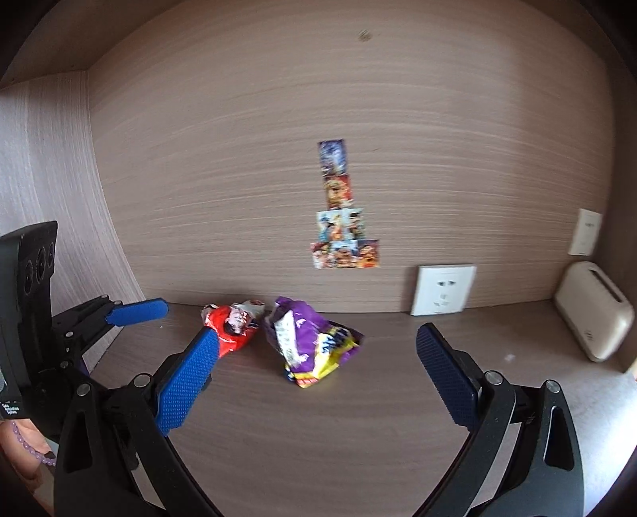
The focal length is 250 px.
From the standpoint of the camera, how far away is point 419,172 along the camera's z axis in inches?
9.62

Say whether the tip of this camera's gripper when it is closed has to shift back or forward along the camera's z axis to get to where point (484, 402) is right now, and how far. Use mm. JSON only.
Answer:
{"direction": "back", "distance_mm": 74}

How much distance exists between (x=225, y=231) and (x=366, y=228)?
18.6 centimetres

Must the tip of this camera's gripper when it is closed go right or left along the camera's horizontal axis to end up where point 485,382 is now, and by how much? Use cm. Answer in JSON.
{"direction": "right", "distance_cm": 5.6}

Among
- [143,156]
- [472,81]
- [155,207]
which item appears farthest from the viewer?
[155,207]

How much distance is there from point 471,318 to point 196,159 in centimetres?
45.1

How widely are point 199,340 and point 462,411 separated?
0.349ft

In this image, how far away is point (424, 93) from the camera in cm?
19.5

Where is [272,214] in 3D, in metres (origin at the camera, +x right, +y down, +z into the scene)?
(-0.055, -0.058, 0.295)

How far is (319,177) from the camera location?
264mm

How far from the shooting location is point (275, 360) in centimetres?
29.8

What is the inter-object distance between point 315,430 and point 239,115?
0.355 metres

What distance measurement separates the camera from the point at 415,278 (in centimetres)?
31.8

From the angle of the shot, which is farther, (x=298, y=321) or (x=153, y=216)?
(x=153, y=216)

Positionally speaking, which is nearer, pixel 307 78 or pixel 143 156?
pixel 307 78

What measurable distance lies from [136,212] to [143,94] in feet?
0.627

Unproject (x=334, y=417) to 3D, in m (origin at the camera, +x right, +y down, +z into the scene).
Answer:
(0.018, 0.168, 0.224)

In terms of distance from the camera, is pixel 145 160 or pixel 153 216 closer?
pixel 145 160

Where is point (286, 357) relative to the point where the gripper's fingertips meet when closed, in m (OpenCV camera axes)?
(-0.035, 0.069, 0.123)

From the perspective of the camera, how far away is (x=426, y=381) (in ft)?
0.804

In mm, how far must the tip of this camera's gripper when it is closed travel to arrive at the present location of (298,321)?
131

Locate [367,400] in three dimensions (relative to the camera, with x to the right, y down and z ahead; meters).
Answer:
(0.056, 0.156, 0.237)

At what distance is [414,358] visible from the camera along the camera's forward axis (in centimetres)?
27.7

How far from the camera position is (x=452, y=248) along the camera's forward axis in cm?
28.6

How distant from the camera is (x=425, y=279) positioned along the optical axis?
30.5 centimetres

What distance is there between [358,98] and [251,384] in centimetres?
34.9

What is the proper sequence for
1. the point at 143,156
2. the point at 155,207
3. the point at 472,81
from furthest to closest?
the point at 155,207, the point at 143,156, the point at 472,81
